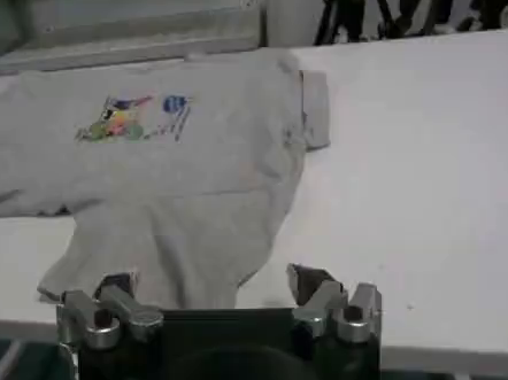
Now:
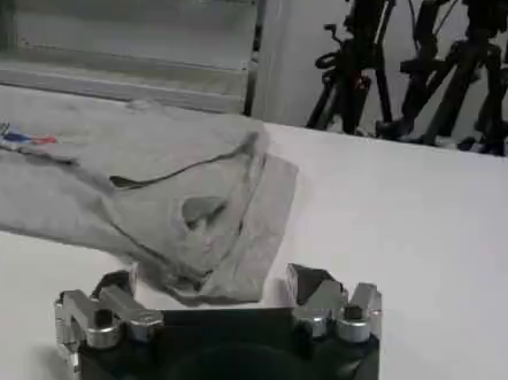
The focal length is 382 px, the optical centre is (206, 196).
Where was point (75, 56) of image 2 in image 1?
[95, 30]
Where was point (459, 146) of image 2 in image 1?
[458, 29]
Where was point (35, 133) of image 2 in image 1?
[131, 95]
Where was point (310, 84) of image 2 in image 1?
[311, 3]
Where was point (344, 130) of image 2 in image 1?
[350, 39]
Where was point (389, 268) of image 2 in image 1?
[394, 118]
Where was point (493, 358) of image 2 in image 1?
[454, 145]
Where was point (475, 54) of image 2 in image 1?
out of view
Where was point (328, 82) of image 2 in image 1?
out of view
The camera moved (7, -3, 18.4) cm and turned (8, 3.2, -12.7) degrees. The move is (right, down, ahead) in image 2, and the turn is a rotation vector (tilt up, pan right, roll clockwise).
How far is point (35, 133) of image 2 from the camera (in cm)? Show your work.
Same point in image 1: (131, 95)
Lens distortion: small
Corrected for the turn = (131, 95) rotated by (-8, -3.2, 12.7) degrees = (129, 133)
Shift in x = 129 − 35 = 94 px
Pixels from centre = 129 − 206 = -77 px
Depth = (focal length × move right − pixels from centre × move ahead) ÷ shift = (382 × 7 − (-77) × 18.4) ÷ 94 = (2674 − (-1416.8)) ÷ 94 = 4090.8 ÷ 94 = 43.5 cm
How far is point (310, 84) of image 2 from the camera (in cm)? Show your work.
Same point in image 1: (311, 3)
Lens distortion: small
Corrected for the turn = (311, 3) rotated by (-8, -3.2, 12.7) degrees = (315, 91)
Shift in y = 91 − 84 = 7 px, too small to triangulate
Depth ≈ 128.3 cm
